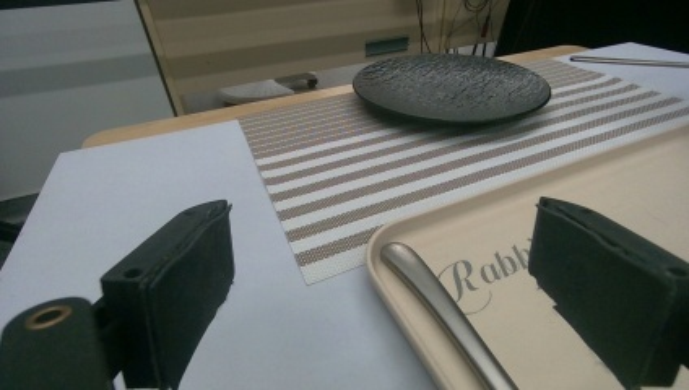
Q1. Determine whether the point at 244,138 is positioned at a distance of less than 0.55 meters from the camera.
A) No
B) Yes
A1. B

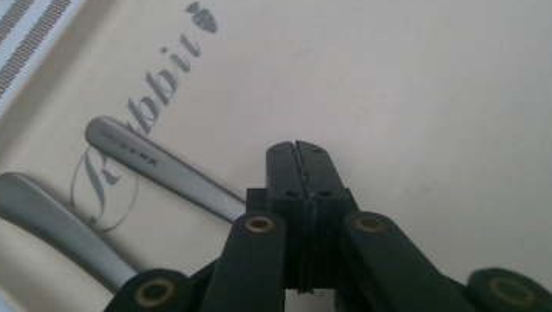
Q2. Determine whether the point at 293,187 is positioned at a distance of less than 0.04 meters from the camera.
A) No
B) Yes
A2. A

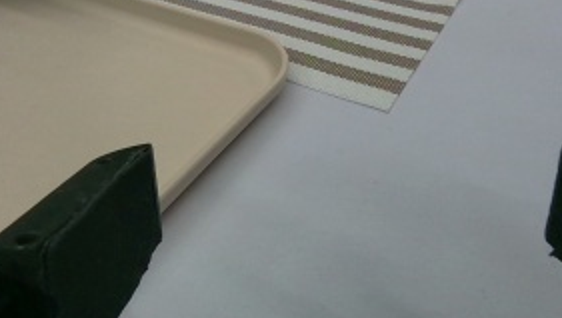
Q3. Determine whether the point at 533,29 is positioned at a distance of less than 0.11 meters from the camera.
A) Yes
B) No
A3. B

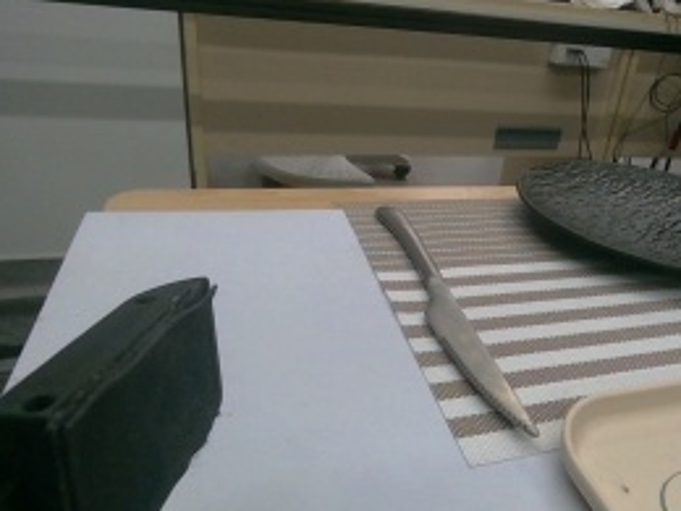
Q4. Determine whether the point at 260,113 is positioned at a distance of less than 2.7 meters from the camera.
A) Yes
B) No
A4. A

